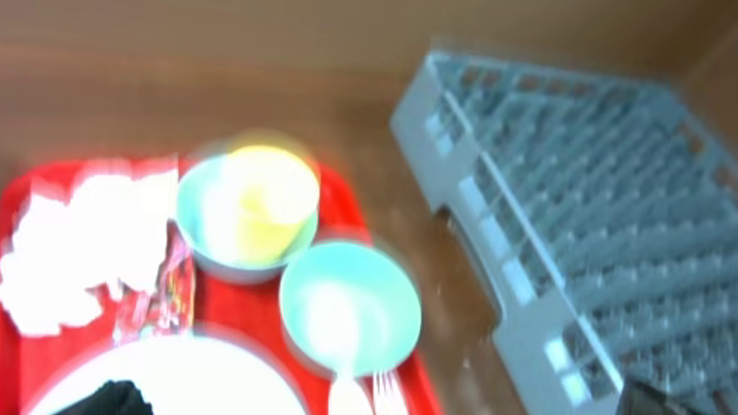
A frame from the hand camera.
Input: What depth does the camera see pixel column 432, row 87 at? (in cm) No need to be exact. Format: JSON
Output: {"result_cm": 56}
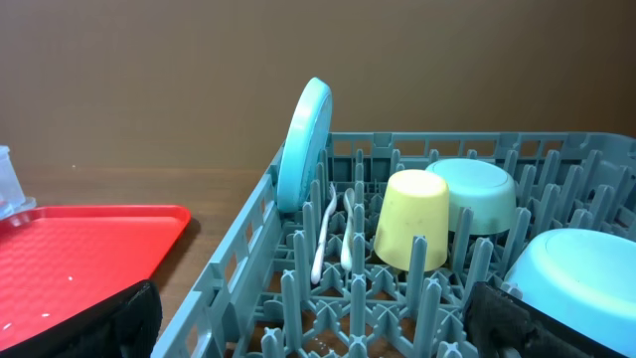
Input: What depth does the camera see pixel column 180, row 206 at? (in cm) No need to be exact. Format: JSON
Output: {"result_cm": 49}
